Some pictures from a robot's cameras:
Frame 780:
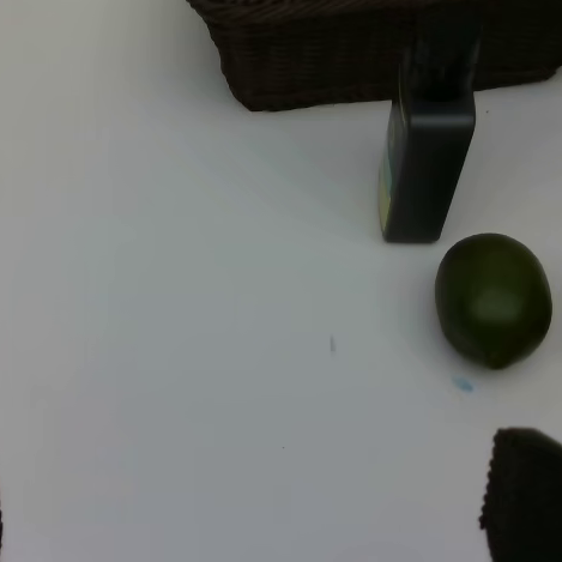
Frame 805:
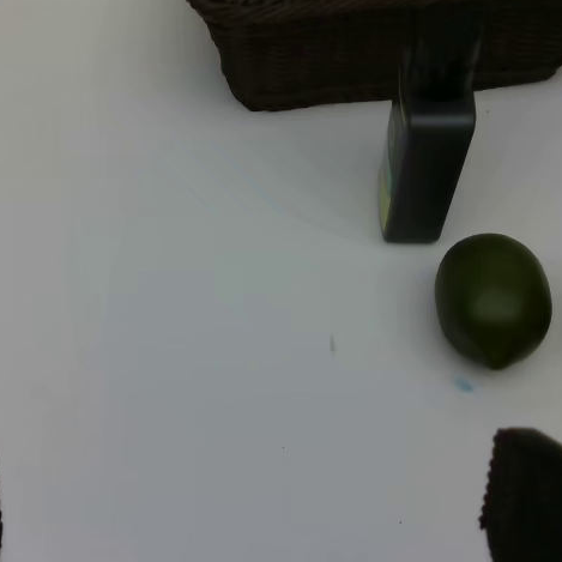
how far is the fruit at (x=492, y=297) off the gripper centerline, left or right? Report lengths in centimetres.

13.5 to the right

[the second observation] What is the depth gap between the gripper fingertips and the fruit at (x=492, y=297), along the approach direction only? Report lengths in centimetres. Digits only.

23.3

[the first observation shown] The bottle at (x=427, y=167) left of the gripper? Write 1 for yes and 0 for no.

0

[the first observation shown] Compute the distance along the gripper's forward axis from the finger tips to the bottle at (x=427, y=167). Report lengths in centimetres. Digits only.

27.8

